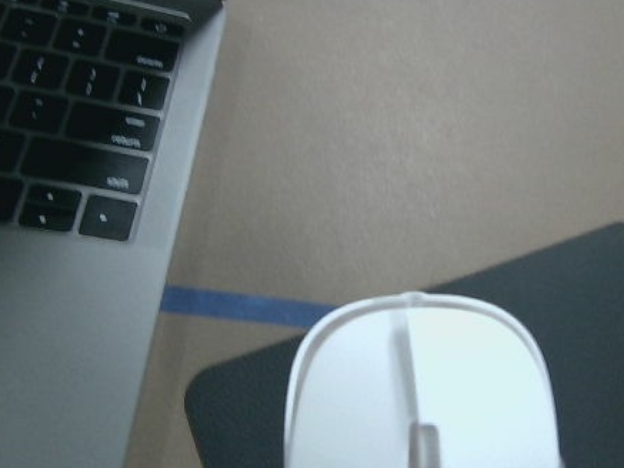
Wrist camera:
<question>Quick one: the mouse at [420, 425] or the spot at pixel [0, 261], which is farther out from the camera?</question>
<answer>spot at pixel [0, 261]</answer>
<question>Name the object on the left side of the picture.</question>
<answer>a laptop</answer>
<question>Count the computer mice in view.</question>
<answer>one</answer>
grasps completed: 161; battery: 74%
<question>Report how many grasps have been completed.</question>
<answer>161 grasps</answer>
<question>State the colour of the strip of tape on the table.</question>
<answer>The strip of tape is blue.</answer>
